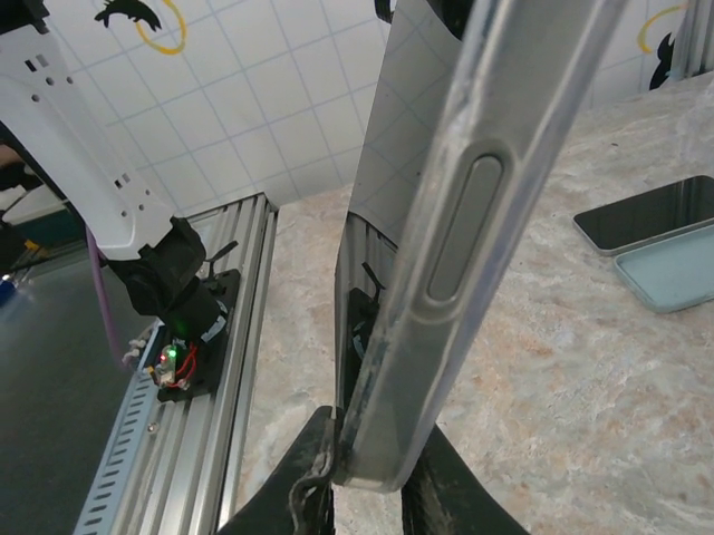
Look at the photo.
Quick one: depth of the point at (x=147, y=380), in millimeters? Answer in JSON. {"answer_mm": 506}
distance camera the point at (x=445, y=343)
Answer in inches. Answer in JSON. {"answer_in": 2.5}
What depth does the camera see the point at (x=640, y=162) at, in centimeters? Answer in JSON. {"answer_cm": 52.8}
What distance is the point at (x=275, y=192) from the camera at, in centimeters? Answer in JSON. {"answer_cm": 77.8}
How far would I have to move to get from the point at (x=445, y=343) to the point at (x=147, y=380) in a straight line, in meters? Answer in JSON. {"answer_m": 0.528}
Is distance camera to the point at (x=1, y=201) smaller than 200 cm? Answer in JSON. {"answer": true}
